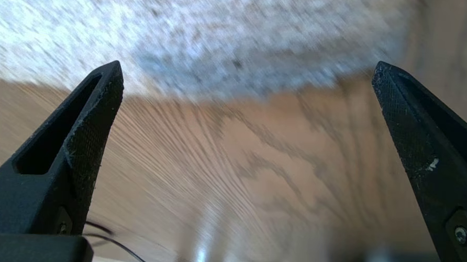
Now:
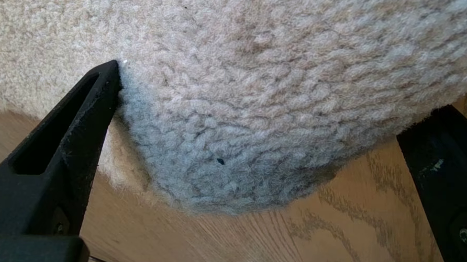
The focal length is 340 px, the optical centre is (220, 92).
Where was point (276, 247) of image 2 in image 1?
[227, 188]
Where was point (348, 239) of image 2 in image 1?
[289, 175]
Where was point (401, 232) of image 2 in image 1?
[333, 166]
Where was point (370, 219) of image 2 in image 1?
[307, 156]
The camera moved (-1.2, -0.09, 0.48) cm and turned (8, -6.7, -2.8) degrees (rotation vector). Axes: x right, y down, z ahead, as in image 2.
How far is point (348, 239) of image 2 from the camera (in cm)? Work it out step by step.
In image 1: (289, 175)
Lens distortion: small
Corrected for the turn = (289, 175) rotated by (-8, 6.7, 2.8) degrees = (330, 236)
Shift in x = 330 - 348 = -18 px
Pixels from centre = 330 - 220 = 110 px
Depth = (focal length * move right - pixels from centre * move ahead) / shift = (340 * (-1.2) - 110 * 0.48) / (-18) = (-408 - 52.8) / (-18) = -460.8 / (-18) = 25.6 cm
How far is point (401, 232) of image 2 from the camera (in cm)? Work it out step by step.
In image 1: (333, 166)
Lens distortion: small
Corrected for the turn = (333, 166) rotated by (-8, 6.7, 2.8) degrees = (380, 230)
Shift in x = 380 - 401 = -21 px
Pixels from centre = 380 - 220 = 160 px
Depth = (focal length * move right - pixels from centre * move ahead) / shift = (340 * (-1.2) - 160 * 0.48) / (-21) = (-408 - 76.8) / (-21) = -484.8 / (-21) = 23.1 cm
